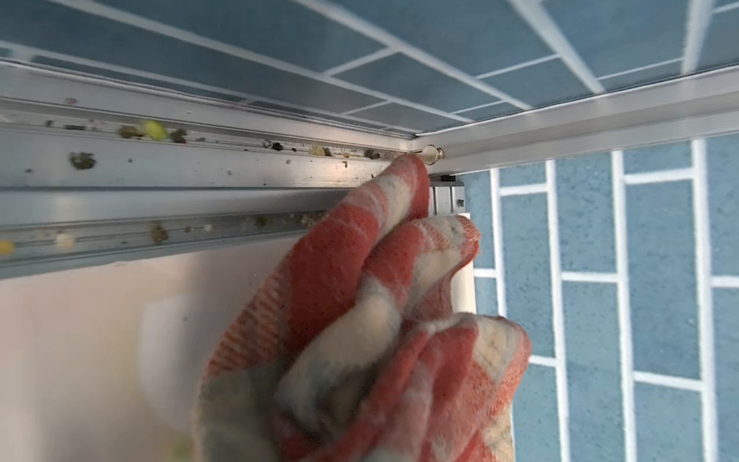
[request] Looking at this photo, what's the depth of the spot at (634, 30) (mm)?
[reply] 146
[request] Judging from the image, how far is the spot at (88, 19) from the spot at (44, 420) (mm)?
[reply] 95
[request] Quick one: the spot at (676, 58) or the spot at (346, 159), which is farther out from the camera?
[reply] spot at (346, 159)
